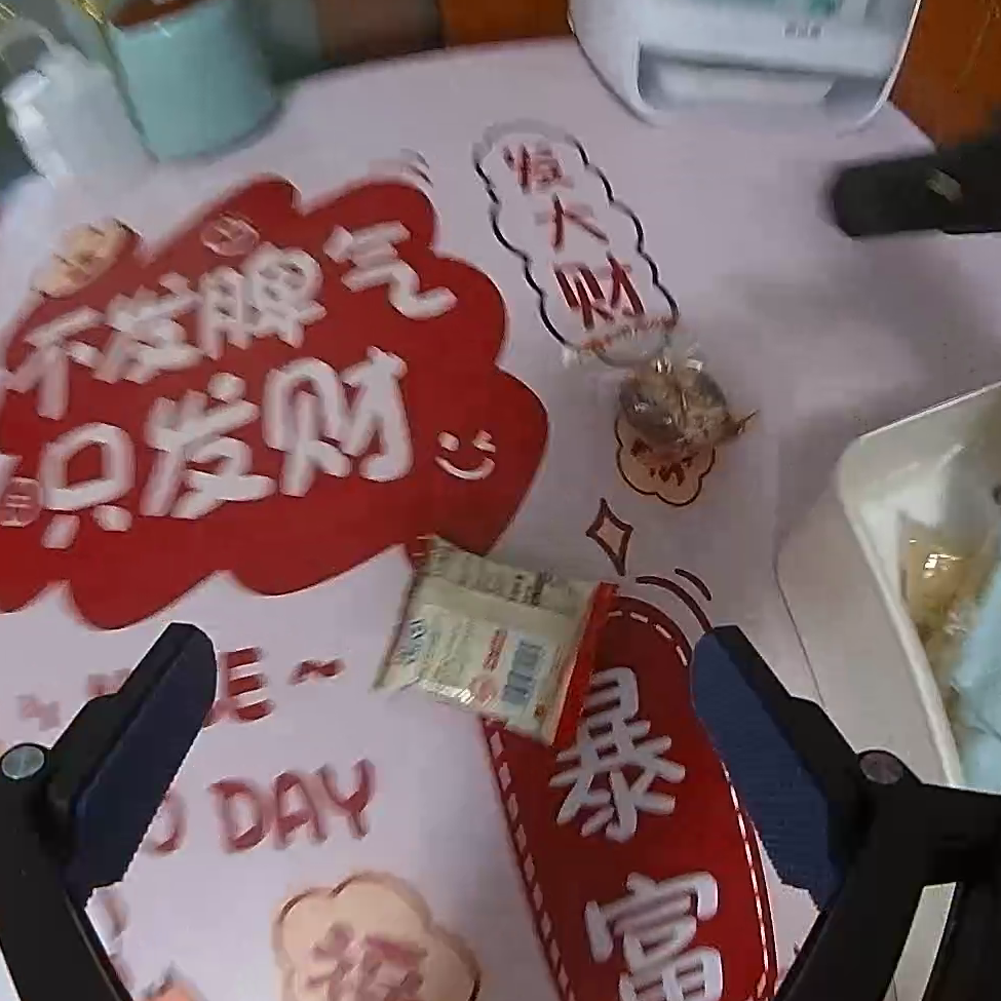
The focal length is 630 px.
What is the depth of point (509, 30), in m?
0.474
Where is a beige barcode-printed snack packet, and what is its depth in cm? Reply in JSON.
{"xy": [498, 638], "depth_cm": 23.6}
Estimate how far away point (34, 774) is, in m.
0.066
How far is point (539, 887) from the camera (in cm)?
20.2
